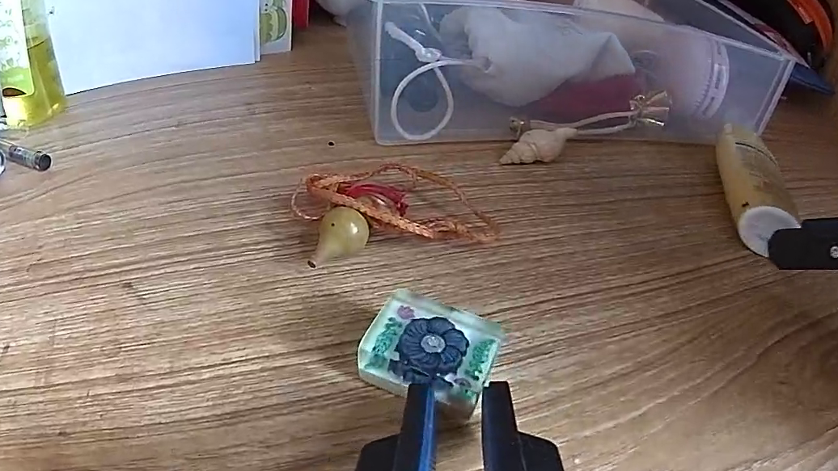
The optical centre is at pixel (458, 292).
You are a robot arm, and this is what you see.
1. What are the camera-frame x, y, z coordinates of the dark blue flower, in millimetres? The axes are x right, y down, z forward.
(-7, 19, 128)
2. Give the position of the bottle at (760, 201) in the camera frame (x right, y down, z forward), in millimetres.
(137, -34, 196)
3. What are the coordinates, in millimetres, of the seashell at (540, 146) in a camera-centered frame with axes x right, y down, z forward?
(37, -59, 222)
